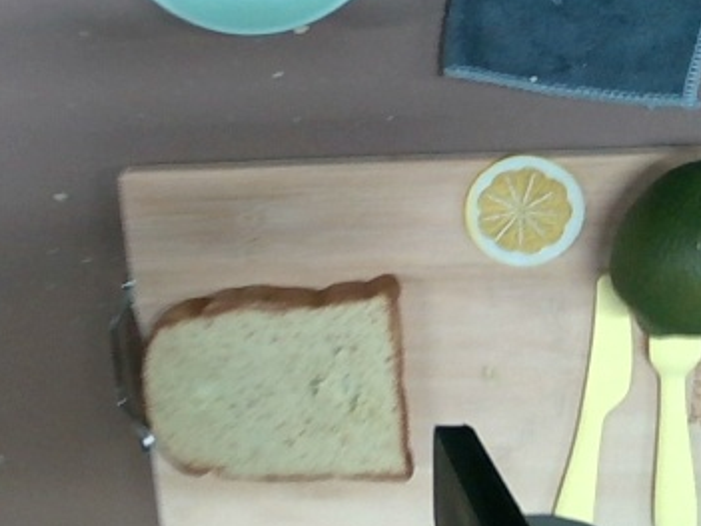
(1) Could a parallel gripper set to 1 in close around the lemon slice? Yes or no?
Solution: no
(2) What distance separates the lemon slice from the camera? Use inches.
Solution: 15.3
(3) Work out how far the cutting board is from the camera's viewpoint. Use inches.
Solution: 16.2
